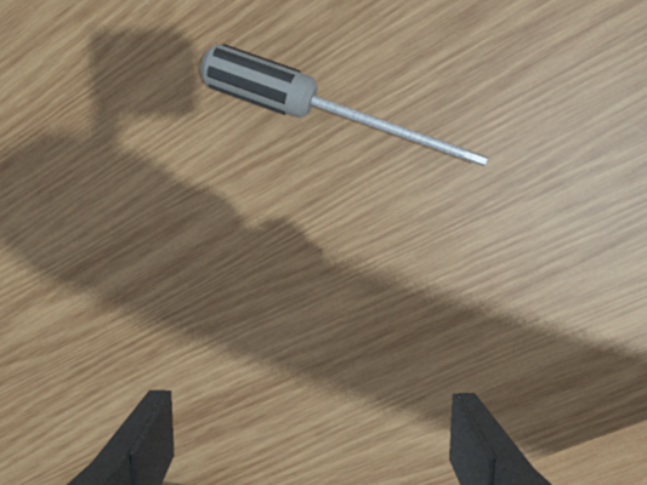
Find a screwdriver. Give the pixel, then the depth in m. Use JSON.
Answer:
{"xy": [296, 93], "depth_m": 0.228}

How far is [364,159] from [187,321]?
0.13 metres

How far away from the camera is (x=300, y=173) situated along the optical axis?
255 mm

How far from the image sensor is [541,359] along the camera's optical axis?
25.6cm

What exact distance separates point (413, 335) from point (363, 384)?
0.125 ft

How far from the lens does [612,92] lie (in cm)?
22.9

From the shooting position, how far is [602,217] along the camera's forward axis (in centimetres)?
23.9

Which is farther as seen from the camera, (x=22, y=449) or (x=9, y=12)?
(x=22, y=449)

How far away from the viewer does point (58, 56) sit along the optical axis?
260 millimetres

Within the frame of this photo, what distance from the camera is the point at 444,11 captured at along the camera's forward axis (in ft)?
0.76

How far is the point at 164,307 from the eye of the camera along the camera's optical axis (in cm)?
27.9

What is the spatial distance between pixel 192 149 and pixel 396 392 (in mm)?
163

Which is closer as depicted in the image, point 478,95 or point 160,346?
point 478,95

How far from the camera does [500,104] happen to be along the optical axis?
236mm

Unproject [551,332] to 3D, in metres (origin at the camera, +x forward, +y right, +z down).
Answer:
(0.253, 0.109, 0.043)

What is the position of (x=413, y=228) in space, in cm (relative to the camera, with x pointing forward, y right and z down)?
(25.2, 4.3, -0.7)

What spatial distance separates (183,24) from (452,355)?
212 mm

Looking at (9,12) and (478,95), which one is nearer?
(478,95)
